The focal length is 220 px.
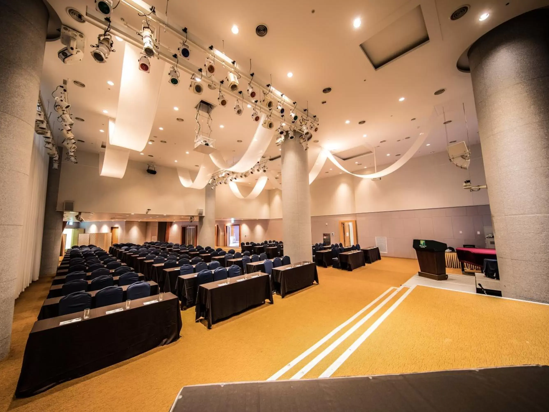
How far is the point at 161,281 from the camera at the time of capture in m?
6.30

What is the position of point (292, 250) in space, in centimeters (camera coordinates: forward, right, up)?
(773, 59, -158)

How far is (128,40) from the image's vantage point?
3.57m

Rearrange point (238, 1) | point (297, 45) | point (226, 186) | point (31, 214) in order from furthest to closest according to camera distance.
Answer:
1. point (226, 186)
2. point (31, 214)
3. point (297, 45)
4. point (238, 1)

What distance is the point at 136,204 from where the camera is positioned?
1151cm

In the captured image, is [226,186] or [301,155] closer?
[301,155]

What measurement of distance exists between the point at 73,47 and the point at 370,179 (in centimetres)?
1445

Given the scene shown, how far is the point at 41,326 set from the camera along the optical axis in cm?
234

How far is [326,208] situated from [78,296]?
14.8 metres

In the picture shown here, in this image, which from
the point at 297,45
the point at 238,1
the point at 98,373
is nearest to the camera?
the point at 98,373

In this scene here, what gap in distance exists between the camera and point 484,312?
4177 mm

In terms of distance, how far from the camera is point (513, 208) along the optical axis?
14.9 feet

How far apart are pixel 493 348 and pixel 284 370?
9.18 ft

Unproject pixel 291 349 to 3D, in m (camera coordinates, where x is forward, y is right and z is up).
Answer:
(3.06, 0.23, -2.02)

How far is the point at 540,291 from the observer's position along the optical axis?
4282mm

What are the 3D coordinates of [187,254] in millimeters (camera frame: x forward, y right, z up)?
(9247, -3868, -2150)

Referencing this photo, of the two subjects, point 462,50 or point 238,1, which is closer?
point 238,1

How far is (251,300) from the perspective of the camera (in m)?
4.59

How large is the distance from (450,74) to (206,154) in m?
8.17

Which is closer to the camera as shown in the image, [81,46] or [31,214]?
[81,46]

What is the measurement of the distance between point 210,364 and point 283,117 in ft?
18.5

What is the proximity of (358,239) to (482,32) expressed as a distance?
458 inches

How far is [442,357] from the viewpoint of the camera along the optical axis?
9.35 ft
